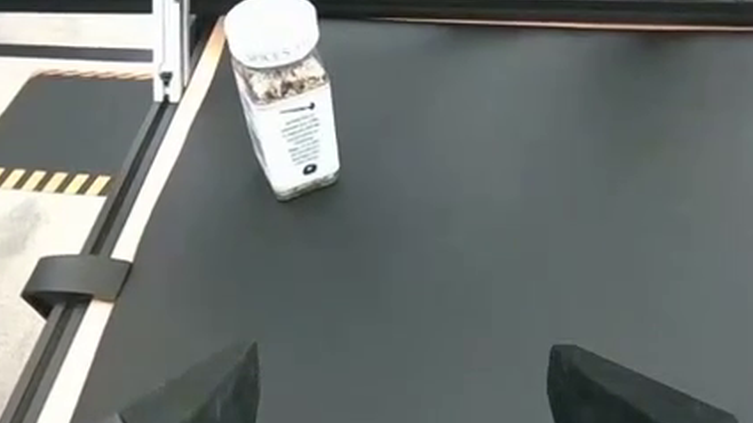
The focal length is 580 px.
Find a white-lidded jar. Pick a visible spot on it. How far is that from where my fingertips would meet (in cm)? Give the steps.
Where the fingertips would meet: at (407, 361), depth: about 10.9 cm
White-lidded jar: at (272, 20), depth: about 27.9 cm
Ahead = object depth - fingertip depth = 27.9 - 10.9 = 17.0 cm
Right of the fingertips: about -4.9 cm
Down from the fingertips: about -13.6 cm
Total distance = sqrt(ahead^2 + right^2 + down^2) = sqrt(17.0^2 + (-4.9)^2 + (-13.6)^2) = 22.3 cm
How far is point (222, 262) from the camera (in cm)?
32.8
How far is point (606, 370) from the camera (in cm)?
9.2
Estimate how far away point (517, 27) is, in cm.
43.3
